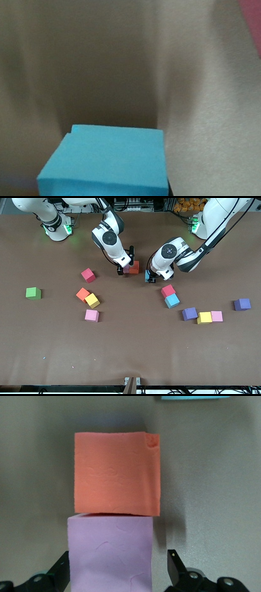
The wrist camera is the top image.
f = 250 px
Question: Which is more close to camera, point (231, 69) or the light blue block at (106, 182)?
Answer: the light blue block at (106, 182)

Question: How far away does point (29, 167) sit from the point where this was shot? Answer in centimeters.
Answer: 20.0 centimeters

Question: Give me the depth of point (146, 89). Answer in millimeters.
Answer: 169 millimeters

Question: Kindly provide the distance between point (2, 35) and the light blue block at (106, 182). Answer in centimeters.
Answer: 13.0 centimeters

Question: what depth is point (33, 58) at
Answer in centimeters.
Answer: 17.3 centimeters

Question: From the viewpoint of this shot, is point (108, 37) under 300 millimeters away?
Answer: yep

